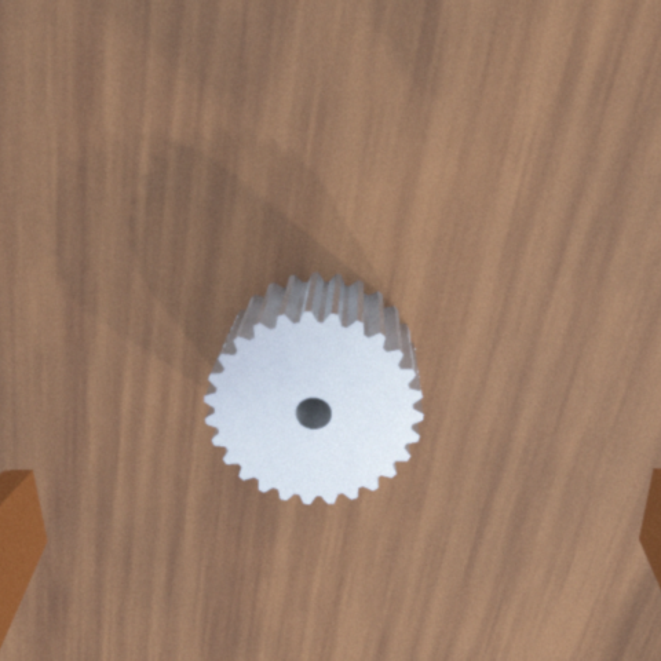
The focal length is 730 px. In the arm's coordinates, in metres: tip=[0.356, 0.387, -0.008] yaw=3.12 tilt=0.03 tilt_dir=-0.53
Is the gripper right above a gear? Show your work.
Gear: pixel (325, 369)
Going straight down, the gripper lands at: (348, 417)
Error right in the picture ≈ -0.004 m
Error up in the picture ≈ 0.010 m
Picture right, in the arm's axes = (cos(yaw), sin(yaw)) = (cos(3.12), sin(3.12)) = (-1.000, 0.022)
Picture up, in the arm's axes = (-sin(yaw), cos(yaw)) = (-0.022, -1.000)
Move = error right · picture right + error up · picture up = -0.004 · (-1.000, 0.022) + 0.010 · (-0.022, -1.000) = (0.004, -0.010) m
New position = tip + move = (0.356, 0.387) + (0.004, -0.010) = (0.360, 0.377) m
Distance to move = √(0.004² + (-0.010)²) = 0.011 m
Lined up (within 0.02 m)? 0.011 < 0.02, so yes
